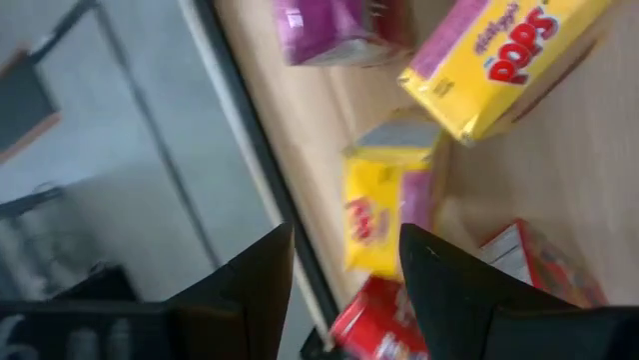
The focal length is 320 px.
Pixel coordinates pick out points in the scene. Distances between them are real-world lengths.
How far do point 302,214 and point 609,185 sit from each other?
0.274m

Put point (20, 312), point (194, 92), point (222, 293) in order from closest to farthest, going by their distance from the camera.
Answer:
point (20, 312) < point (222, 293) < point (194, 92)

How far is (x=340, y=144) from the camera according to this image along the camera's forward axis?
1.081 feet

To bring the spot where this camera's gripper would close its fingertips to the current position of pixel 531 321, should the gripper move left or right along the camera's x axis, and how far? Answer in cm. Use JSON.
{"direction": "right", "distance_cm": 2.2}

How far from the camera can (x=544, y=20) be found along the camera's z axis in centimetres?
9.9

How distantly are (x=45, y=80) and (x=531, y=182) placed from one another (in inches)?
106.83

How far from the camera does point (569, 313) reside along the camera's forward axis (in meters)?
0.043

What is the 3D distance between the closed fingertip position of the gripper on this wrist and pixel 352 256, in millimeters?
55

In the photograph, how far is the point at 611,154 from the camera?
0.666ft

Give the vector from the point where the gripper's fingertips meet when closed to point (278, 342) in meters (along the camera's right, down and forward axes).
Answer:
(-0.021, 0.022, -0.026)

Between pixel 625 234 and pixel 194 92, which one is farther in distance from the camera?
pixel 194 92

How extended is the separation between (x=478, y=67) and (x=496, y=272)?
0.243ft

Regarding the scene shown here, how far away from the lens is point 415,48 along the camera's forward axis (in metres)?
0.233

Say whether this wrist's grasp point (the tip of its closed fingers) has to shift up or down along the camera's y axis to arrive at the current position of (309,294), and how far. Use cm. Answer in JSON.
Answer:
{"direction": "down", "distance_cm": 12.0}

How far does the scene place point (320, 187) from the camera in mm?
357

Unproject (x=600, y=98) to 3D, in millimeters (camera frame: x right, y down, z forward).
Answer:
(171, -52, 196)

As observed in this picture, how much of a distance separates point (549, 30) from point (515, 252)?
14.5 centimetres

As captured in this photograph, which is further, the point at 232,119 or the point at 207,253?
the point at 207,253

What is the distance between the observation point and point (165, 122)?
66.45 inches

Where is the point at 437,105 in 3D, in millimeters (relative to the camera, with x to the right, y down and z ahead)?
(44, -29, 123)

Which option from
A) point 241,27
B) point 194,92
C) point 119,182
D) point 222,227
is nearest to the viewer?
point 241,27

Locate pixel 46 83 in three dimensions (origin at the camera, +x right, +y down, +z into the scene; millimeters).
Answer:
(-1757, -634, 2044)

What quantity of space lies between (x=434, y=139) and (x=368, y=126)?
162 millimetres

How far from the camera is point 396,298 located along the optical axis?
0.189m

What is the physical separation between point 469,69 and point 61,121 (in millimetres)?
2688

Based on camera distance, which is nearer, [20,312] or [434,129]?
[20,312]

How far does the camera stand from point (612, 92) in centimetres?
19.3
